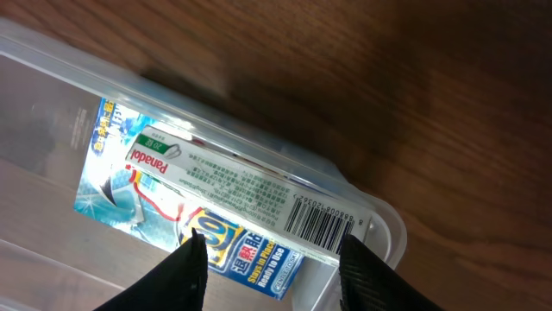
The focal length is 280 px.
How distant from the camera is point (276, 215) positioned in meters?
0.139

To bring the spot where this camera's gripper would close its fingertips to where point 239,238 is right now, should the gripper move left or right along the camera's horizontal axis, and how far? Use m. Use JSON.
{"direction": "left", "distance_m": 0.024}

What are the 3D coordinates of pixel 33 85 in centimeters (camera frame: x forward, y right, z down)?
(21.5, -18.6, -5.4)

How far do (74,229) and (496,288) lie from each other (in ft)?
1.218

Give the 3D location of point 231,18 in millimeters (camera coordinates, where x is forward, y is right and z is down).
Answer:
(197, -30, -96)

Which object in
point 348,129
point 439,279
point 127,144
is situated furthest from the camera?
point 439,279

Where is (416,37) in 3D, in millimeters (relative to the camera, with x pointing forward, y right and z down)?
(194, 100, -81)

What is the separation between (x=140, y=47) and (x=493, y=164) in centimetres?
28.1

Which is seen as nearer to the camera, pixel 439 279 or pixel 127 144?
pixel 127 144

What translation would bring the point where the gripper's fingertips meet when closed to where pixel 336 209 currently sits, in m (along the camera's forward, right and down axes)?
(0.044, 0.032, -0.007)

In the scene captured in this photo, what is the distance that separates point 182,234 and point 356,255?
0.158 meters

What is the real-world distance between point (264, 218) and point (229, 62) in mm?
121

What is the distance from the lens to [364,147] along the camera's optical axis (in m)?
0.215

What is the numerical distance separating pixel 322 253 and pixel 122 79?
18.3 centimetres

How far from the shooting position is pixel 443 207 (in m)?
0.223

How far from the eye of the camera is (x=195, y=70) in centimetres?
20.7

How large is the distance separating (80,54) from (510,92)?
0.316 meters

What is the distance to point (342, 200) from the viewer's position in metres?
0.139

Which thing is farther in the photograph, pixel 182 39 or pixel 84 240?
pixel 84 240

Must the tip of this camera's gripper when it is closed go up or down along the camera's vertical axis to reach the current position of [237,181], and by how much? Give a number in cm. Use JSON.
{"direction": "up", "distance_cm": 2.1}

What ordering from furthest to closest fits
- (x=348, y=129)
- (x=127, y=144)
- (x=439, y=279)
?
(x=439, y=279) > (x=348, y=129) > (x=127, y=144)

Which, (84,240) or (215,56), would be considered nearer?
(215,56)

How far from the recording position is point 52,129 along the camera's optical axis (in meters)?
0.223

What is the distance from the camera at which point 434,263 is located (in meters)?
0.236

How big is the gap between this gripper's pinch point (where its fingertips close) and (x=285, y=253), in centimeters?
11.5

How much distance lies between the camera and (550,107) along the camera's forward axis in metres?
0.201

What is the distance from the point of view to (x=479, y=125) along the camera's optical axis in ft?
0.677
